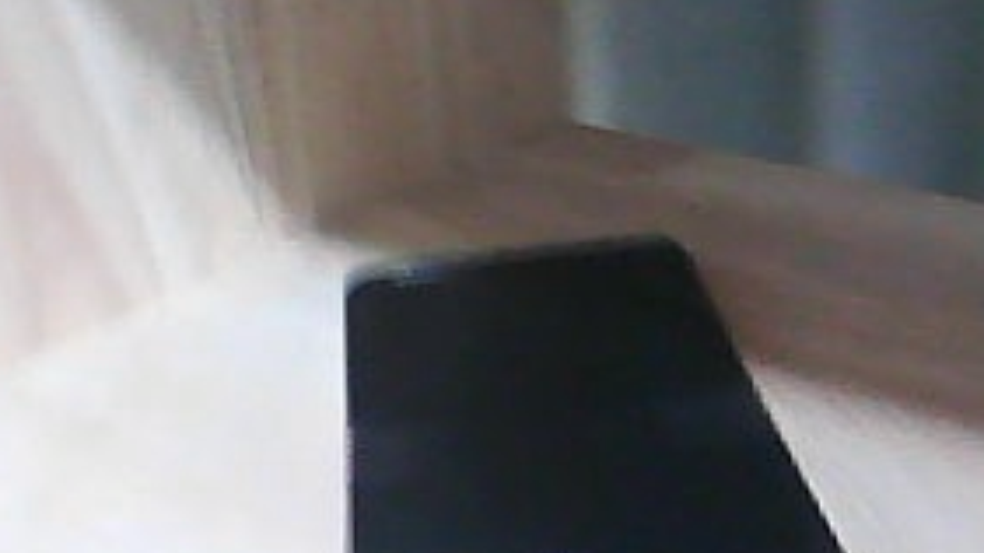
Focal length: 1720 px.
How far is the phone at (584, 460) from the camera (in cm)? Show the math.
Physical size ~ 7.6 cm
Edge pixels: (350, 486), (778, 439)
Apparent size = sqrt((778 - 350)**2 + (486 - 439)**2) = 431 px
Distance = focal length * physical size / apparent size = 1720 * 7.6 / 431 = 30.3 cm
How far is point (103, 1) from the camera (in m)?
0.368
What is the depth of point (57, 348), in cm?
38.2
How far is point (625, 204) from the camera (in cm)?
43.4
